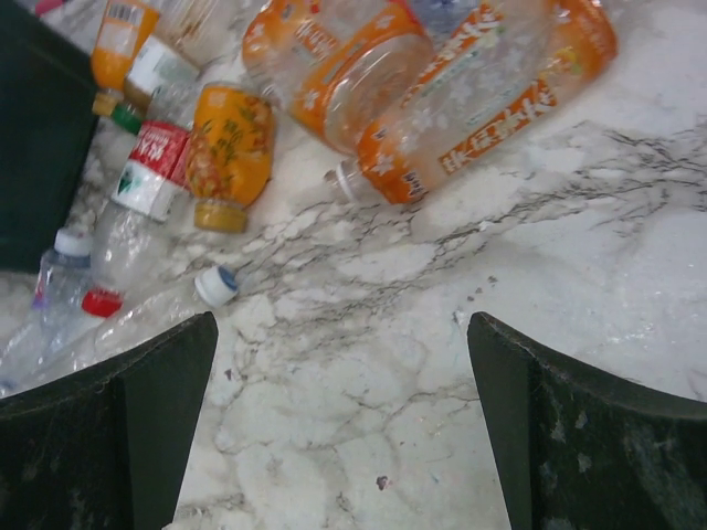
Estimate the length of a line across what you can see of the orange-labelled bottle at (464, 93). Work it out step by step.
Real span ≈ 6.7 cm
Endpoints: (438, 55), (498, 143)
Span in the image = √((498 − 438)² + (143 − 55)²) = 107 px
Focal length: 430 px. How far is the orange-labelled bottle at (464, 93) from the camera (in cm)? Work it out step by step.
Depth = focal length × real span ÷ span in the image = 430 × 6.7 ÷ 107 = 26.9 cm
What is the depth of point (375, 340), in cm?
31.1
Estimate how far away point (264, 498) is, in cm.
32.5
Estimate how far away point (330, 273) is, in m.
0.336
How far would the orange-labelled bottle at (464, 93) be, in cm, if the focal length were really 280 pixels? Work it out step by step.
Depth = focal length × real span ÷ span in the image = 280 × 6.7 ÷ 107 = 17.5 cm
